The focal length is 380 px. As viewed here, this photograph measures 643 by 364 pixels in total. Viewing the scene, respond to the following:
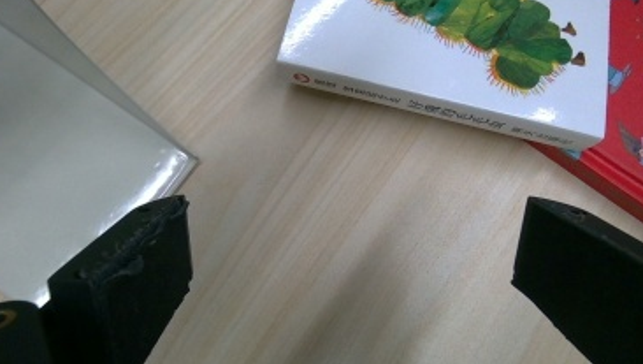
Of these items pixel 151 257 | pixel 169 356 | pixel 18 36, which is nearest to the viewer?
pixel 151 257

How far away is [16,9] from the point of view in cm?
17.8

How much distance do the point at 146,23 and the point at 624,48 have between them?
0.219 meters

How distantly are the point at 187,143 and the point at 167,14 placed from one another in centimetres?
6.6

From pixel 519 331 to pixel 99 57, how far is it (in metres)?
0.215

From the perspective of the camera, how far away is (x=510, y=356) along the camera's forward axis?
0.146 m

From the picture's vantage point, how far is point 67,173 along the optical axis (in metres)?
0.157

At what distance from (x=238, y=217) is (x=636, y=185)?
164 mm

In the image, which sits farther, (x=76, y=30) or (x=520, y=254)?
(x=76, y=30)

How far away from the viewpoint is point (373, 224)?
0.517 feet

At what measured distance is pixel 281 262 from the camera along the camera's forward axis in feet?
0.499

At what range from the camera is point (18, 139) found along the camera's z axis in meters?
0.160

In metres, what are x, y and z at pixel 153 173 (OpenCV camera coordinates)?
(-0.070, -0.004, 0.158)

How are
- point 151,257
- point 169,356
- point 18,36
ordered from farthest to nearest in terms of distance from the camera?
1. point 18,36
2. point 169,356
3. point 151,257

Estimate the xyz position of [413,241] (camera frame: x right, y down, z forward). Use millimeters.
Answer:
(38, 25, 156)

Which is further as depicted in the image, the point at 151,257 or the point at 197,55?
the point at 197,55

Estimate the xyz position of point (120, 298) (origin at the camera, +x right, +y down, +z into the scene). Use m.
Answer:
(-0.032, 0.019, 0.061)

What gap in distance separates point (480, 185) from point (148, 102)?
0.149 m

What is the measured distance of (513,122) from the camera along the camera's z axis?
148mm

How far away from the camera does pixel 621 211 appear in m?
0.162

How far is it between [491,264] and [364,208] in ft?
0.184

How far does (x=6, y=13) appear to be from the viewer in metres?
0.176

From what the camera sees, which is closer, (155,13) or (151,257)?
(151,257)
